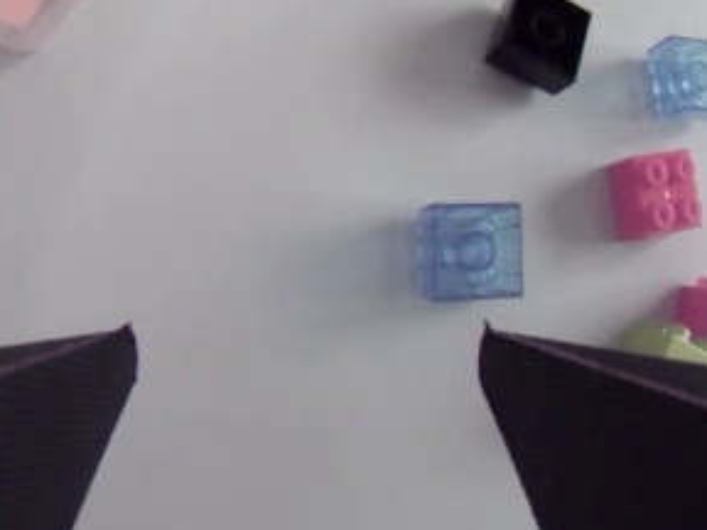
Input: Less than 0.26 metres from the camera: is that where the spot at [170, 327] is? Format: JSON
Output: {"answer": true}
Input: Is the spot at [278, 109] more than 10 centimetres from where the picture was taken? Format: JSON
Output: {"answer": true}
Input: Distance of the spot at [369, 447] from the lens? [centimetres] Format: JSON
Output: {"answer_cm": 19.8}
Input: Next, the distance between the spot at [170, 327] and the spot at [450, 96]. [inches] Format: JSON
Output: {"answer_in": 5.2}
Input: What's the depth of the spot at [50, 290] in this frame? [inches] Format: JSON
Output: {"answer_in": 7.3}
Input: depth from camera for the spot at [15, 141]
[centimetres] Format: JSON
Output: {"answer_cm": 18.2}
